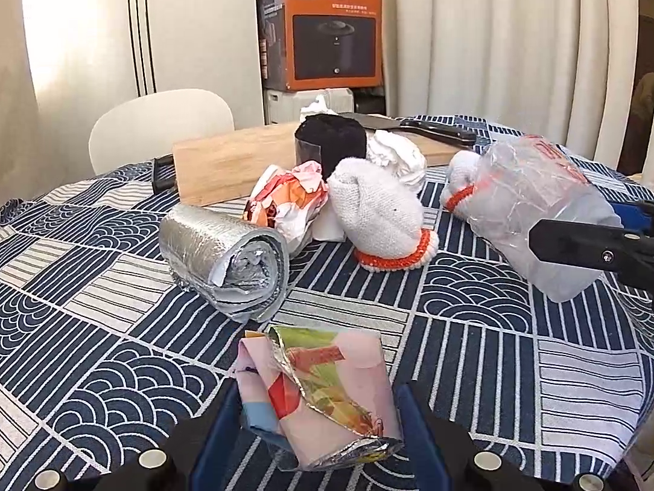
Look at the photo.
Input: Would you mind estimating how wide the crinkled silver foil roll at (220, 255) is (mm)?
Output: Close to 43 mm.
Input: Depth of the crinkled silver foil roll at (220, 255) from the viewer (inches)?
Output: That's 6.5 in.
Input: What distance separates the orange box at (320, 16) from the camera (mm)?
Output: It's 1066 mm away.
